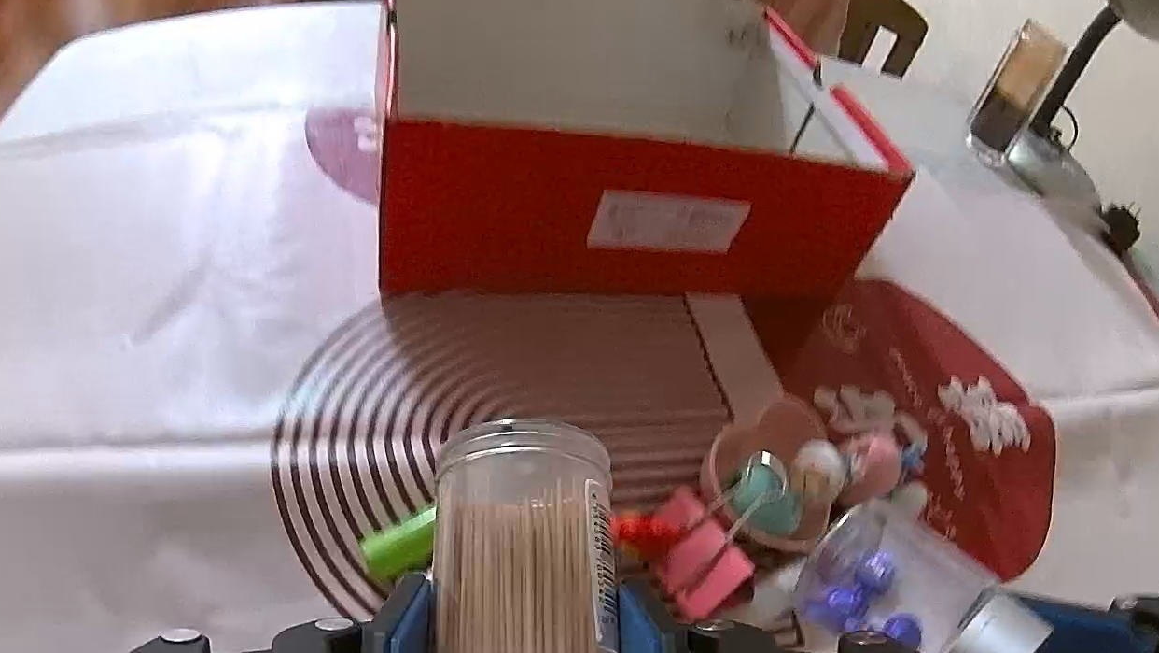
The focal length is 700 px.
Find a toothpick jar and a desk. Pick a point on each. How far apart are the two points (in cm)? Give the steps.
Toothpick jar: pixel (523, 577), depth ≈ 13.6 cm
Desk: pixel (65, 325), depth ≈ 31.1 cm
Offset across the image ≈ 25.6 cm
Depth offset = 31.1 - 13.6 = 17.5 cm
Distance = √(offset across the image² + depth offset²) = √(25.6² + 17.5²) = 31.0 cm
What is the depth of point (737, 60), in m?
0.475
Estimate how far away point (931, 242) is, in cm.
48.9
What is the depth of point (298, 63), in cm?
48.5
